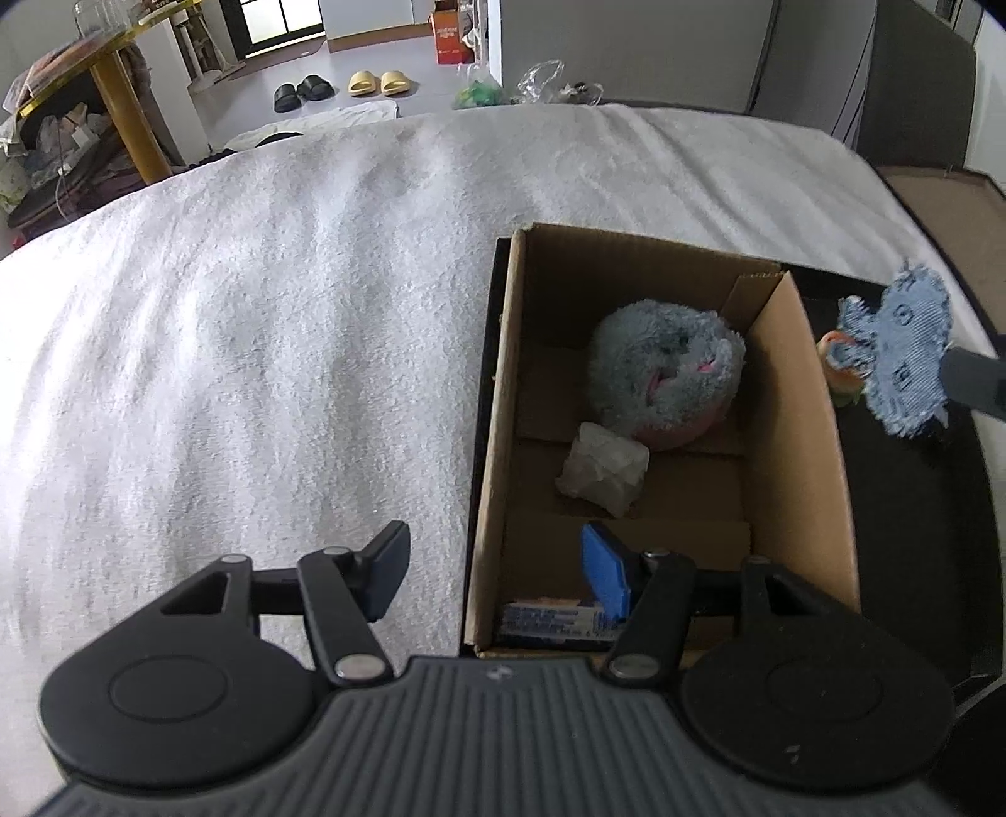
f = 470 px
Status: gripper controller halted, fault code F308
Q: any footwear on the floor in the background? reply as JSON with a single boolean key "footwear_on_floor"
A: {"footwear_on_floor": true}
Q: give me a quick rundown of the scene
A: A black gripper is at the bottom of the view, over a surface covered with a white cloth. An open cardboard box holds a fuzzy grey-blue item, a crumpled white wad and a printed packet, and a frayed denim piece is off to the right. The background is a room with slippers on the floor and a table with a yellow leg.
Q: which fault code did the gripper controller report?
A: Fault code F308
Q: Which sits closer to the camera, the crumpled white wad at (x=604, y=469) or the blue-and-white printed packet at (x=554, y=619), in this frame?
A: the blue-and-white printed packet
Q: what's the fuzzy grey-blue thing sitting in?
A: The fuzzy grey-blue thing is in the open cardboard box.
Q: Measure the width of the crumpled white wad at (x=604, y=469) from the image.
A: 3.7 cm
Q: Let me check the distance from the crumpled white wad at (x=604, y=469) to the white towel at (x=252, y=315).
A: 27.9 cm
